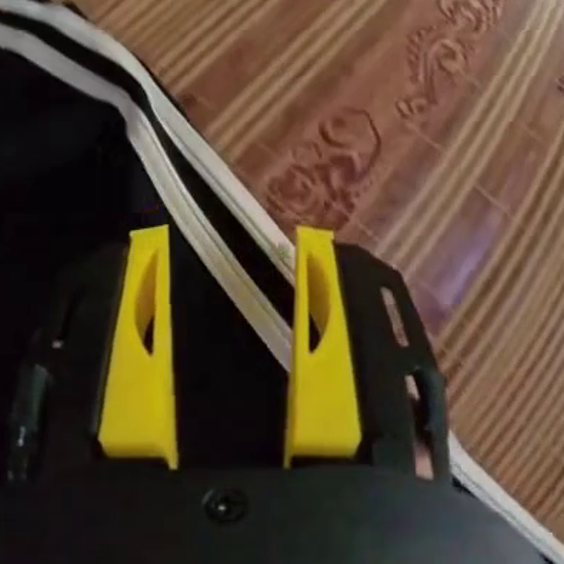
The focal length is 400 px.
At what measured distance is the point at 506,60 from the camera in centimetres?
27.3

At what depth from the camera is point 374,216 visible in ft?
0.841

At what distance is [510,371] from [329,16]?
289mm

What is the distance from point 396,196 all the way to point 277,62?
0.415ft

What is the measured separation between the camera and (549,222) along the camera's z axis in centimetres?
26.5

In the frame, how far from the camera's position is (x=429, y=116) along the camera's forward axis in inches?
10.40

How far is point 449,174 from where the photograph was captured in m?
0.262

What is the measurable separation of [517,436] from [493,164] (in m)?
0.189

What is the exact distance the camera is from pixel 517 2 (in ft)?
0.918

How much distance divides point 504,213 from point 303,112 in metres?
0.159

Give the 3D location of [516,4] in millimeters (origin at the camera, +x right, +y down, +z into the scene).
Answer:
(226, -232, 279)

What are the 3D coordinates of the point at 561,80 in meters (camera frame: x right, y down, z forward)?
(0.249, -0.153, 0.276)

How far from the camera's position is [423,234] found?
258 mm

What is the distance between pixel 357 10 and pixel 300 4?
46 mm

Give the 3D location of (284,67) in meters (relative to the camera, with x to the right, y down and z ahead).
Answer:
(0.005, -0.150, 0.260)

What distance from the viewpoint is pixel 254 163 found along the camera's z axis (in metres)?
0.253

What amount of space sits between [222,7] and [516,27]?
0.258 meters

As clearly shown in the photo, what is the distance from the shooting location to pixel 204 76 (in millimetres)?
255
